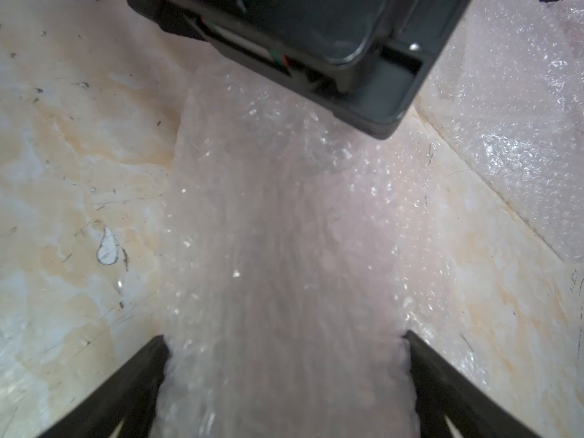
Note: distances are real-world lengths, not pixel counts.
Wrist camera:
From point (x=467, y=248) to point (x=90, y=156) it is 30.6 centimeters.
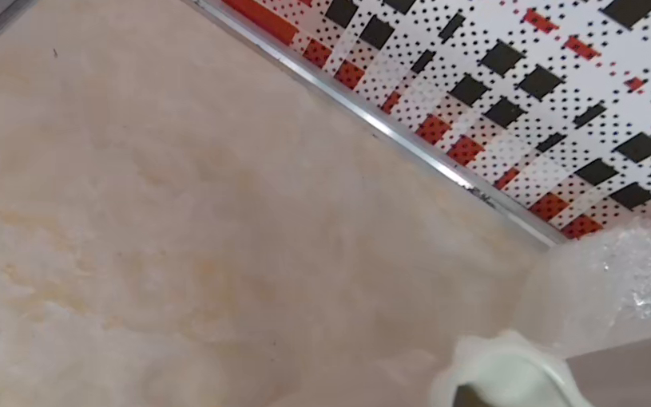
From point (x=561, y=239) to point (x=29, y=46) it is 43.3 centimeters.
